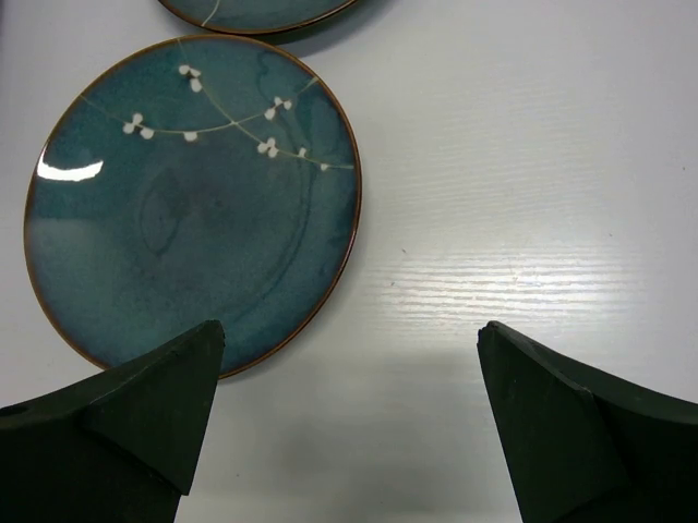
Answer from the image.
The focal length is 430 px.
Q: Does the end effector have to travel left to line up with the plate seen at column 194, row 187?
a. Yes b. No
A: a.
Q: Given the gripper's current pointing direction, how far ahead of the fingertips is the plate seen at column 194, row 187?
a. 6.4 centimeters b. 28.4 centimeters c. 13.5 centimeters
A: c.
